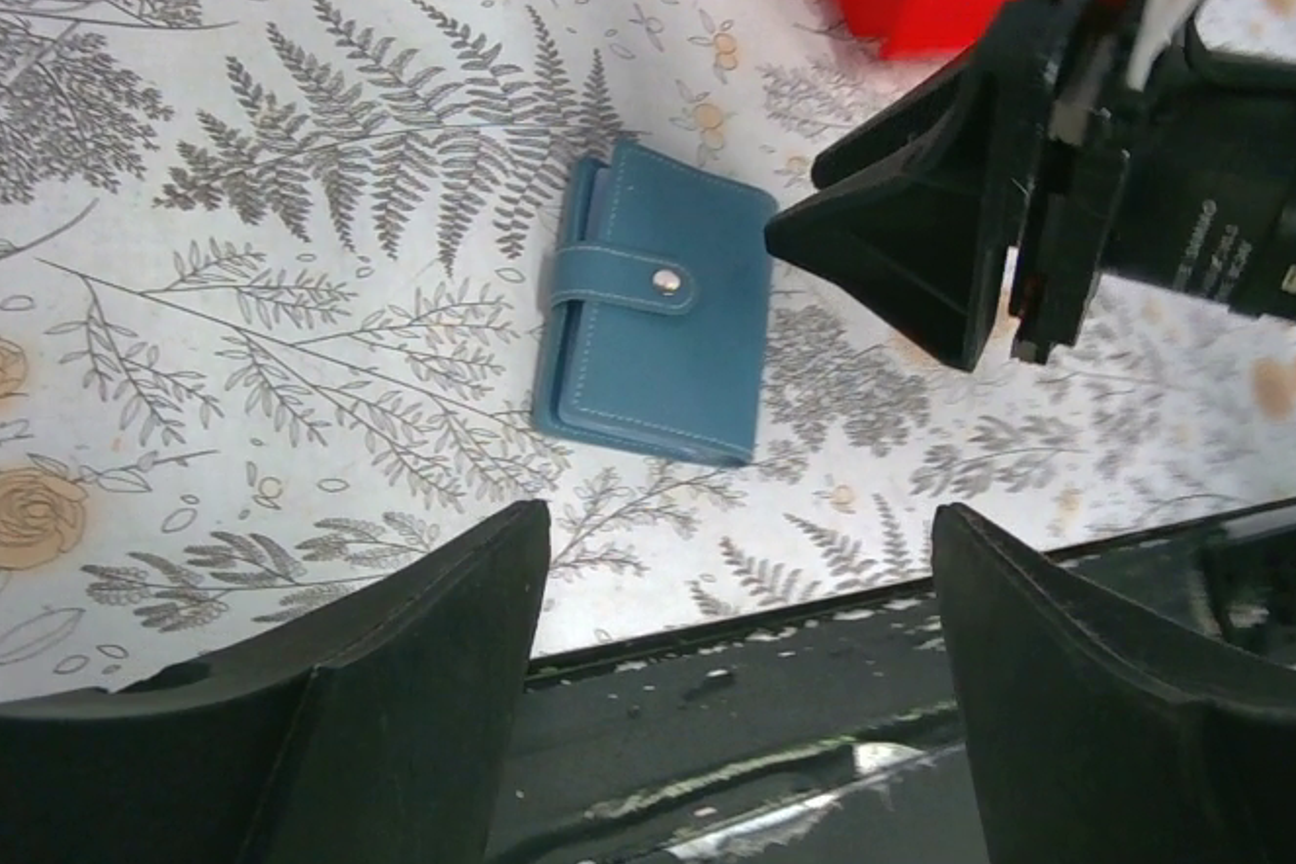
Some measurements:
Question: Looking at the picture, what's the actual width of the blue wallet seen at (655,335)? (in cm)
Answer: 7.8 centimeters

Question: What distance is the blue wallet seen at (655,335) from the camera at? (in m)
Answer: 0.286 meters

